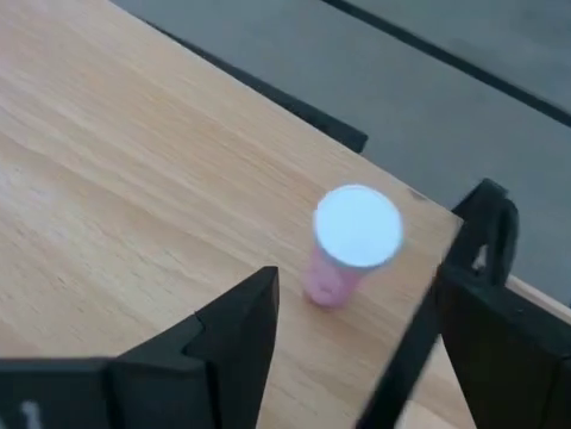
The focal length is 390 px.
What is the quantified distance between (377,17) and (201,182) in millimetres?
1765

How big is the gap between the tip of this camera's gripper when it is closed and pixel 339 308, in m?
0.052

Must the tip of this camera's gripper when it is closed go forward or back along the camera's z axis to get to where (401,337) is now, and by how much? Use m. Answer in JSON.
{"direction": "forward", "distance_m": 0.044}

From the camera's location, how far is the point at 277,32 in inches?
62.06

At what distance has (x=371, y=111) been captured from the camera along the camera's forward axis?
142.5cm

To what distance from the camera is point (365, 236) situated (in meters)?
0.107

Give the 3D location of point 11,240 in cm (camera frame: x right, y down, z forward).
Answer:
(-11.0, 1.0, 16.4)

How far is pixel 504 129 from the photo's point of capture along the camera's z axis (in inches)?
56.04

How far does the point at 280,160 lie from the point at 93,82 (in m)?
0.102

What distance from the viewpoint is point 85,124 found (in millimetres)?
189

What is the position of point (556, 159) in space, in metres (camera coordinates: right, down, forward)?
(1.052, -0.216, 1.376)

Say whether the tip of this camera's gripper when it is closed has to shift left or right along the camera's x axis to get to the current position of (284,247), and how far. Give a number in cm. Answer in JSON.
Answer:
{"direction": "left", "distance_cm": 2.1}

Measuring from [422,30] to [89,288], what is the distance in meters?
1.839

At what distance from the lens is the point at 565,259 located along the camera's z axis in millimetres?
1197

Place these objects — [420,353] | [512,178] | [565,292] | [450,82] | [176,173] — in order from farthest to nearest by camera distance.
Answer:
1. [450,82]
2. [512,178]
3. [565,292]
4. [176,173]
5. [420,353]

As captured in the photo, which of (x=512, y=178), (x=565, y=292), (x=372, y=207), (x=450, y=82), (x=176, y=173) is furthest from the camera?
(x=450, y=82)

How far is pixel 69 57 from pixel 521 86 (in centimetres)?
179.1

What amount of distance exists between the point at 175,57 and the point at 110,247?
107 mm

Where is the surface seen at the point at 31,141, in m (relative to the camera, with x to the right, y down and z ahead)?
(-0.115, -0.033, 0.184)

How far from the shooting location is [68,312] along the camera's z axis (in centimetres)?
15.3

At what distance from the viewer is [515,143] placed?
1.398m

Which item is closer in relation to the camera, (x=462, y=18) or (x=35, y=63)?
(x=35, y=63)

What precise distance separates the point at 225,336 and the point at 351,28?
69.98 inches

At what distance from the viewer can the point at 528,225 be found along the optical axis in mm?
1246

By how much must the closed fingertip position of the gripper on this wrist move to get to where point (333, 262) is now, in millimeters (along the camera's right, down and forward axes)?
(-7, -5, 1)

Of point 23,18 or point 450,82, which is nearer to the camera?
point 23,18

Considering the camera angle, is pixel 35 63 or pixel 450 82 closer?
pixel 35 63
